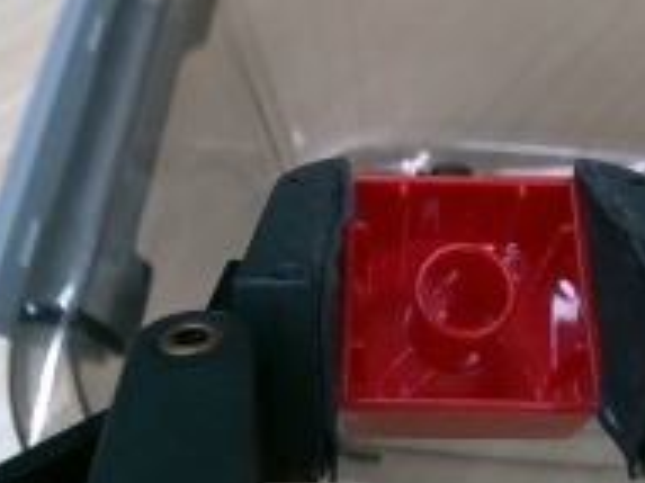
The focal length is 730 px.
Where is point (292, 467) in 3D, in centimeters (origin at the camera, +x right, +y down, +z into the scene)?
(-0.3, 2.5, 8.3)

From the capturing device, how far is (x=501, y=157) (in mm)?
269

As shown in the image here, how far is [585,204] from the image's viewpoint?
0.098 meters

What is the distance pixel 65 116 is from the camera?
161mm

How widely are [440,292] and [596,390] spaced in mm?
24

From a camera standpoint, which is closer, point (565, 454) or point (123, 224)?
point (123, 224)

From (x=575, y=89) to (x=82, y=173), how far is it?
20.8 cm

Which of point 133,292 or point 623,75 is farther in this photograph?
point 623,75

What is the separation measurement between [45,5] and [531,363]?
0.291 metres

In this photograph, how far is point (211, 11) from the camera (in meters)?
0.174

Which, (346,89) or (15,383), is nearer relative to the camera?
(15,383)

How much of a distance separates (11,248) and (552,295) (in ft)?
0.342

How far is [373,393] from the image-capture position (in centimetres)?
9.4

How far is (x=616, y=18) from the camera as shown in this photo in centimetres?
29.0

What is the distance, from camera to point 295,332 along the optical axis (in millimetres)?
79

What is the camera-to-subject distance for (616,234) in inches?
3.42

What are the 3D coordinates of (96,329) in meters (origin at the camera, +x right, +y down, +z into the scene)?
(-0.037, 0.014, 0.128)

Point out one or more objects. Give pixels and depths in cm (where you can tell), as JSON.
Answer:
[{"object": "clear bin", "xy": [241, 35]}, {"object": "flat grey latch", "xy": [45, 170]}, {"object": "red brick", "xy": [467, 305], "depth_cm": 10.1}]
